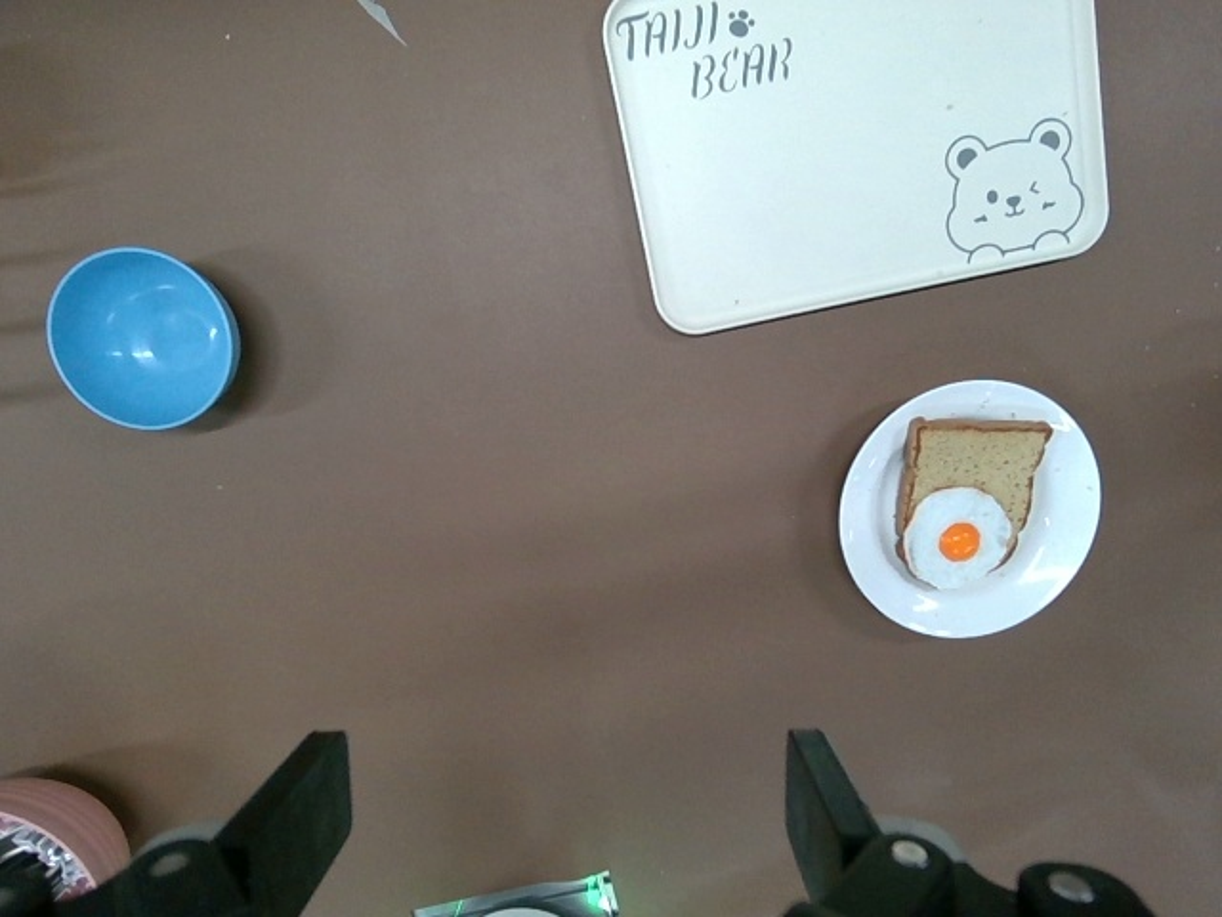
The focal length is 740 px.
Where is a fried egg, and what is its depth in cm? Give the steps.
Location: (957, 535)
Edges: (904, 537), (1009, 537)
Span in the image = 1009 - 904 = 105 px
Actual span ≈ 9.1 cm
Distance from the camera = focal length * actual span / span in the image = 740 * 9.1 / 105 = 64.1 cm
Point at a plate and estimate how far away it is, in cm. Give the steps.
Location: (1054, 543)
Edges: (841, 509), (1098, 509)
Span in the image = 1098 - 841 = 257 px
Actual span ≈ 21.6 cm
Distance from the camera = focal length * actual span / span in the image = 740 * 21.6 / 257 = 62.2 cm
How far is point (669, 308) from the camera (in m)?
0.60
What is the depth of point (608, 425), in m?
0.62
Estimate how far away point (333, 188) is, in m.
0.58
